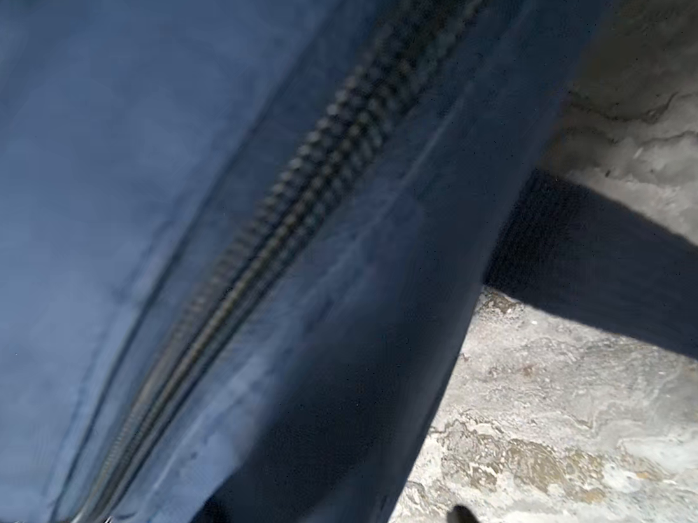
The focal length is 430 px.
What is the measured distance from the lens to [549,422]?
24.2 centimetres

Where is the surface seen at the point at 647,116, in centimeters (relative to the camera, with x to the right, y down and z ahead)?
(13.5, -6.0, 20.2)

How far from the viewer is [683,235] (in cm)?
18.9

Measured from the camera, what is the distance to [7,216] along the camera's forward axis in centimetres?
5.4

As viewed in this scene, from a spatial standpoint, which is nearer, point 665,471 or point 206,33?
point 206,33

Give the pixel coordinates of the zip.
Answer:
(307, 180)

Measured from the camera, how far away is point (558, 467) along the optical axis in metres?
0.237

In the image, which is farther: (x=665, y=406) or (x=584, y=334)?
(x=584, y=334)

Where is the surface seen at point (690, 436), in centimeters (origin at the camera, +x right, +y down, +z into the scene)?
(15.0, 7.2, 18.7)

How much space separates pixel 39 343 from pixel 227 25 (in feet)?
0.159

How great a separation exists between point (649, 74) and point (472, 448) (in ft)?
0.730

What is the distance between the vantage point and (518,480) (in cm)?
25.9

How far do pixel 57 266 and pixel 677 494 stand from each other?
0.250 meters

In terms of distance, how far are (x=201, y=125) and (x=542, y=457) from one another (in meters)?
0.265

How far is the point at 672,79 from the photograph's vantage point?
7.61 inches

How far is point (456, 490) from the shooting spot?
11.82 inches

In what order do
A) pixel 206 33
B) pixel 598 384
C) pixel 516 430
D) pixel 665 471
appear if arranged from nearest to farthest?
pixel 206 33 < pixel 665 471 < pixel 598 384 < pixel 516 430

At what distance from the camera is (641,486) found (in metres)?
0.203
